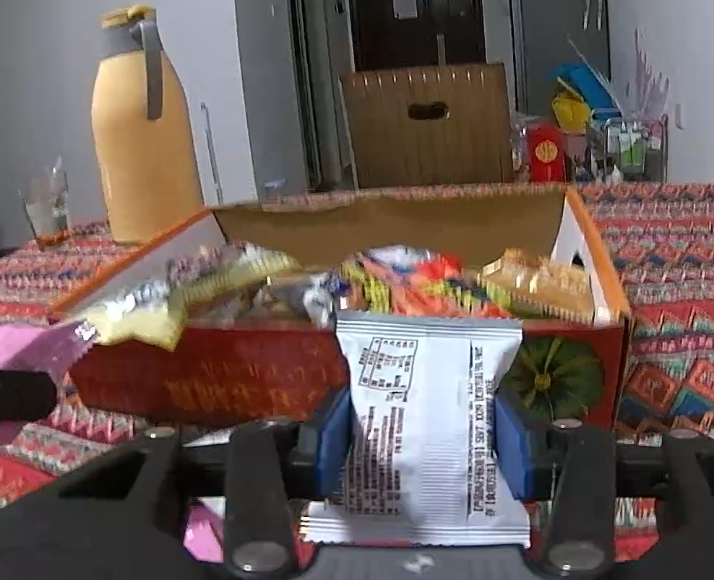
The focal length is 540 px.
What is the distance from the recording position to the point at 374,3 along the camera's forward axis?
14.454 ft

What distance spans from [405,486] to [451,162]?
1.16 m

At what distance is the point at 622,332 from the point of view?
21.0cm

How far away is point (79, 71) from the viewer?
112.89 inches

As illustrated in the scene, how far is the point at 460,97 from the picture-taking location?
118.9cm

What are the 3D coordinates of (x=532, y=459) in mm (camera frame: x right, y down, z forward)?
(32, 32, 92)

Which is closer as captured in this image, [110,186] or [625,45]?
[110,186]

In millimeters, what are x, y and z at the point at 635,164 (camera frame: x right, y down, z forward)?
(1014, -462, 1748)

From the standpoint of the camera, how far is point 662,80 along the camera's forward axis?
68.46 inches

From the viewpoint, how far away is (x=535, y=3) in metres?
2.59

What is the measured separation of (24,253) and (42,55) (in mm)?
3027

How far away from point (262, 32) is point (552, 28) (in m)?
1.69

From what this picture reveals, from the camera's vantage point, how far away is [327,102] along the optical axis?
4101mm

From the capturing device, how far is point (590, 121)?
2113 mm

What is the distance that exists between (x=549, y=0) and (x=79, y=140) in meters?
2.99

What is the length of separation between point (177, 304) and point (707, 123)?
1656 mm

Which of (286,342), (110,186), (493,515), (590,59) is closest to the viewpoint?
(493,515)

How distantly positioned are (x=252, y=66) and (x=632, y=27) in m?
2.03

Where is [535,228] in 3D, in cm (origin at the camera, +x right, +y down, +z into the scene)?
(14.5, -5.0, 42.3)

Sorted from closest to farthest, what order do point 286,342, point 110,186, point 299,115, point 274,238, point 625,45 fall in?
point 286,342
point 274,238
point 110,186
point 625,45
point 299,115

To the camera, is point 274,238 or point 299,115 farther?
point 299,115

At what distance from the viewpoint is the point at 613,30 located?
2400 mm

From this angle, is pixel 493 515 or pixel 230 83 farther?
pixel 230 83
